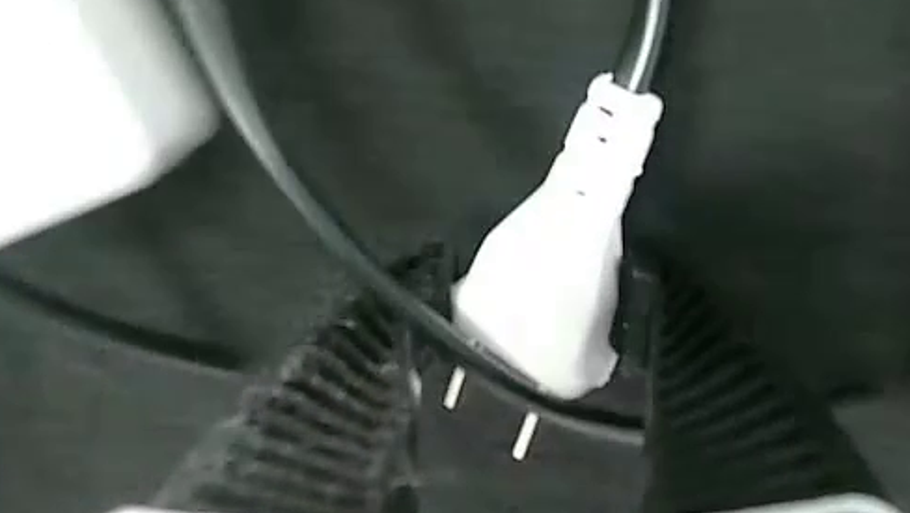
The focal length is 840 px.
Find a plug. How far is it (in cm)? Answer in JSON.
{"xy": [537, 295], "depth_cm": 11.6}
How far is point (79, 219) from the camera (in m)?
0.13
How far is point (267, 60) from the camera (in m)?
0.12
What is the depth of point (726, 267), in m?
0.13
